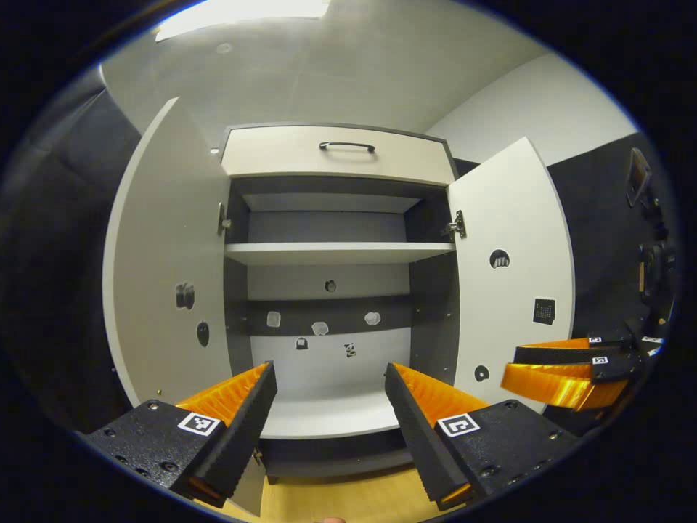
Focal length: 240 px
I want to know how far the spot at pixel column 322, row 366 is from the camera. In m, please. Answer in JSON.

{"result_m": 0.645}

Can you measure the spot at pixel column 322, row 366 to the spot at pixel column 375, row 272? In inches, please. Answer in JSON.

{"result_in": 14.6}

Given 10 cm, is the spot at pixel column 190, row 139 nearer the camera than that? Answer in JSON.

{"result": false}

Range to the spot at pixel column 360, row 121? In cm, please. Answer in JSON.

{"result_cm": 171.7}

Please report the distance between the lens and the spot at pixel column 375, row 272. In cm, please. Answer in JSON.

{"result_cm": 69.9}

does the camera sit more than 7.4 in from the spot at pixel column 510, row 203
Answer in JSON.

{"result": true}

